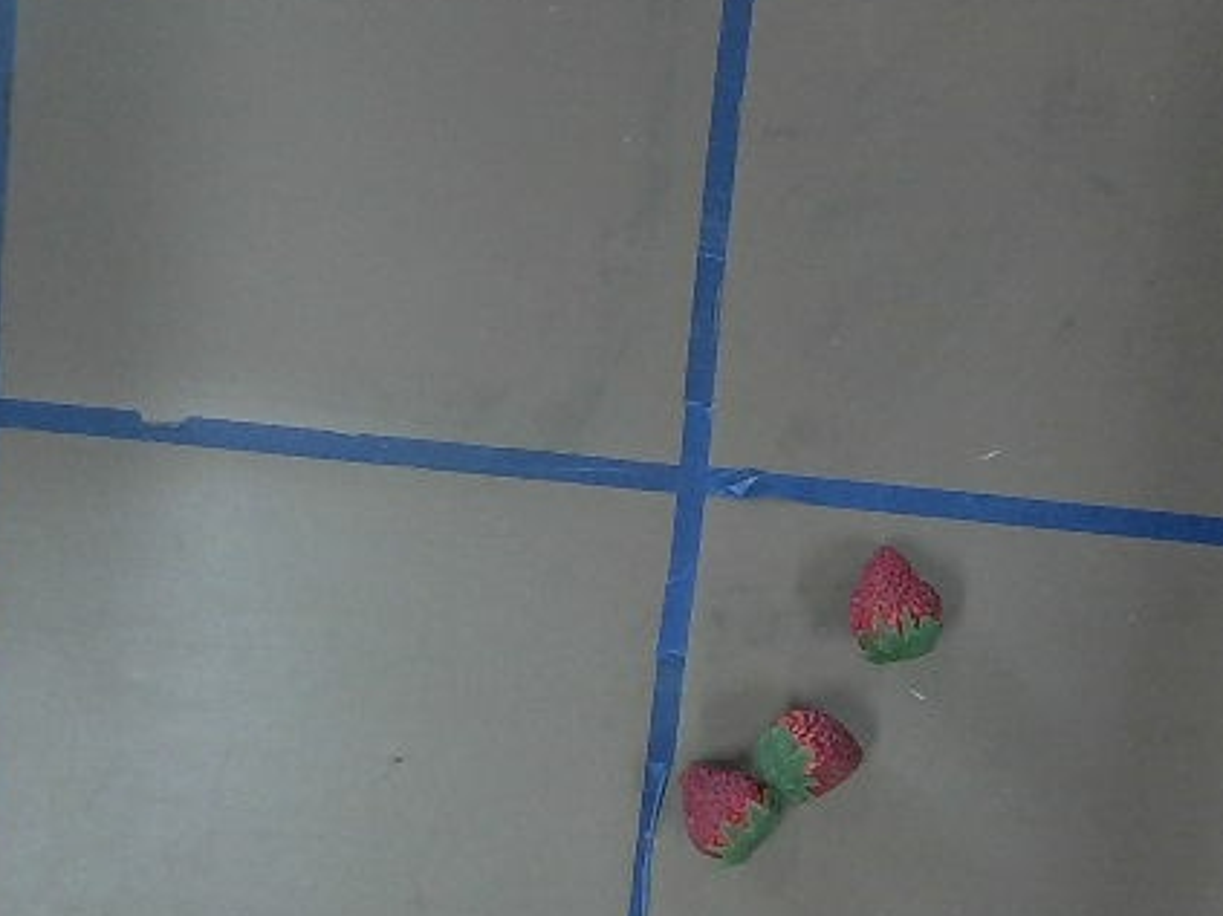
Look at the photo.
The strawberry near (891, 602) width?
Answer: 1.3 in or so.
